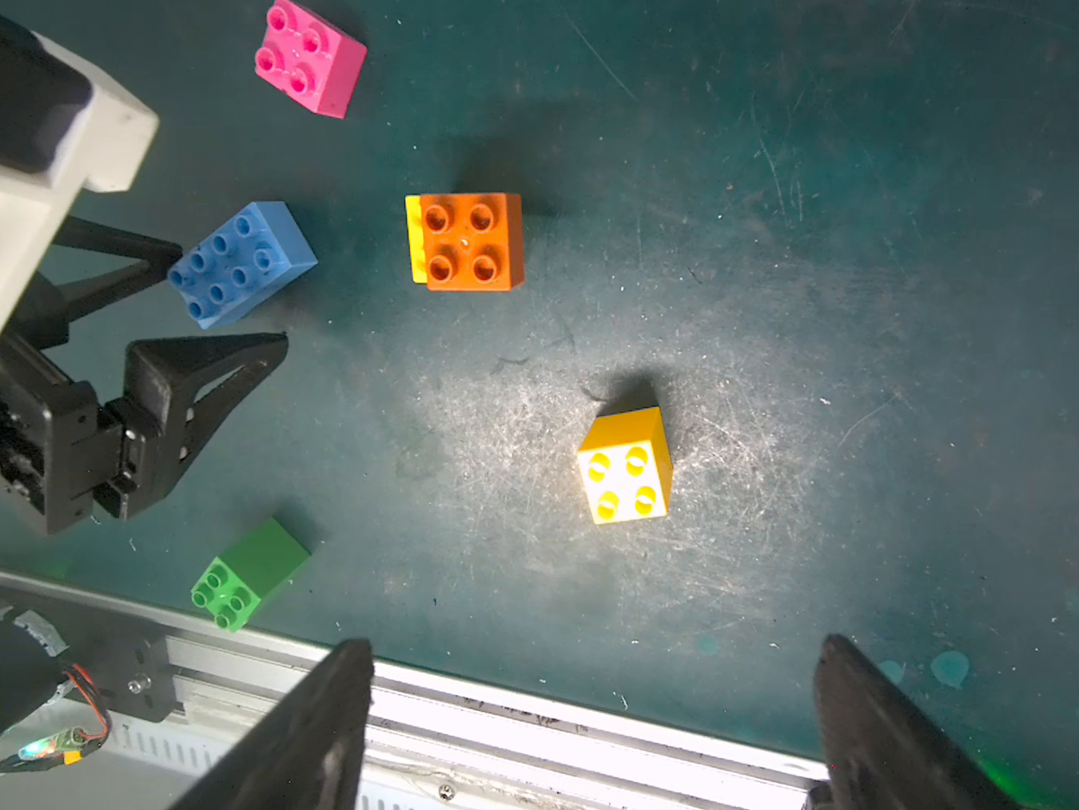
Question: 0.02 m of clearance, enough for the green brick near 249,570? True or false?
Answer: false

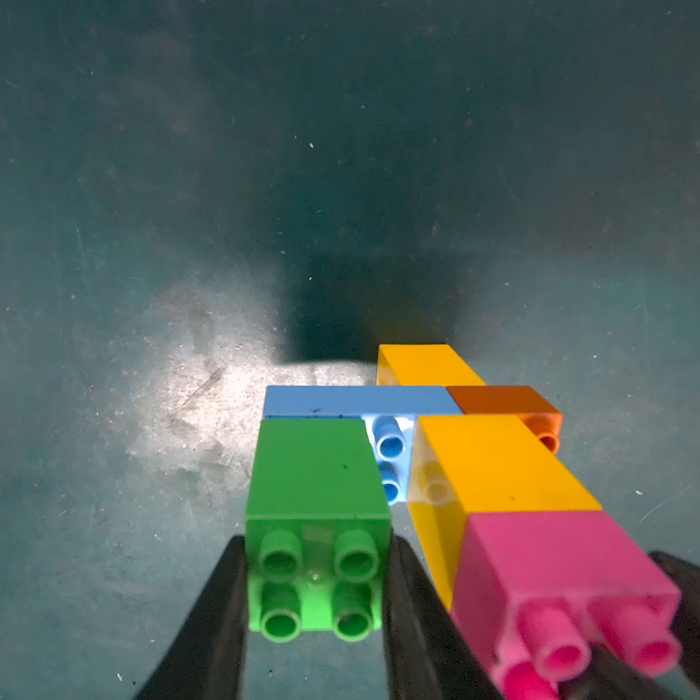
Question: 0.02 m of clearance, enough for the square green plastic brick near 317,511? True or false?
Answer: false

